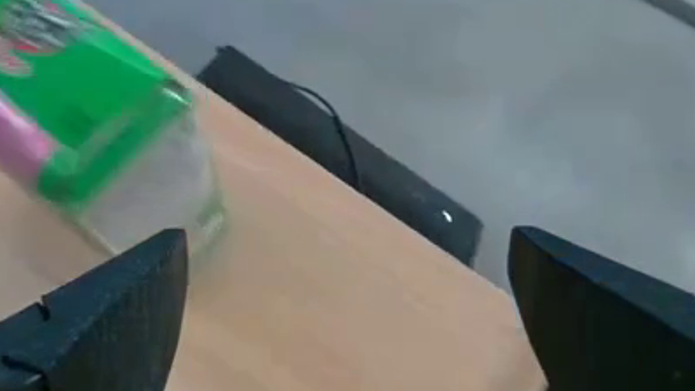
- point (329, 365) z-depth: 0.23 m
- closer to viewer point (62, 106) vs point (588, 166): point (62, 106)
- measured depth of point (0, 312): 0.22 m
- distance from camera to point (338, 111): 1.39 m
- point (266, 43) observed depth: 1.43 m
